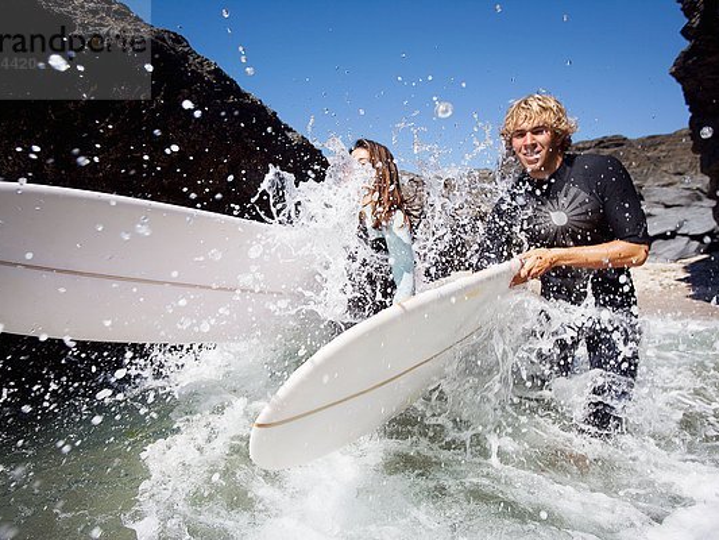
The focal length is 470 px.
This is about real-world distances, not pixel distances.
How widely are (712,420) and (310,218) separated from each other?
3054 millimetres

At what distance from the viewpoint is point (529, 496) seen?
2.09 metres

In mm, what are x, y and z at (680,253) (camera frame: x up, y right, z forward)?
(454, 8625, 12713)

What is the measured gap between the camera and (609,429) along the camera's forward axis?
7.88ft

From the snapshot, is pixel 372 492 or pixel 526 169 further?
pixel 526 169

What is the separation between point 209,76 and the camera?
4.81 metres

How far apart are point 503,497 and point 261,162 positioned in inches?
160

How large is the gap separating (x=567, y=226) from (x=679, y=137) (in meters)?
23.1

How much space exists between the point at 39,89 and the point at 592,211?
13.0 feet

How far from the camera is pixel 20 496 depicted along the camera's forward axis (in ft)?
6.52

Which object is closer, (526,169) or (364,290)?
(526,169)

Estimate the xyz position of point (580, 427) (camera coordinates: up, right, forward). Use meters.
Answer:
(-0.84, 1.18, 2.51)

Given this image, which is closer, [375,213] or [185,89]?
[375,213]

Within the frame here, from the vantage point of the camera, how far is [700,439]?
2.67 m

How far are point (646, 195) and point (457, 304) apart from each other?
52.6 ft

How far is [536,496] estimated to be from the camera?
2091 mm

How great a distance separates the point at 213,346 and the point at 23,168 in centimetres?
196

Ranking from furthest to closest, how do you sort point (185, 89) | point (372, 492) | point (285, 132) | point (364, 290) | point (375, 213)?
point (285, 132) → point (185, 89) → point (364, 290) → point (375, 213) → point (372, 492)

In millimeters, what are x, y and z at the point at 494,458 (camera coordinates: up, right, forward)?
(-965, 691, 2410)

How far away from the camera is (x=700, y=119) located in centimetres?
850

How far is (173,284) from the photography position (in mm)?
3460

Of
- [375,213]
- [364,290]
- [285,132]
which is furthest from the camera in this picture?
[285,132]

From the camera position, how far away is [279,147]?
5470mm
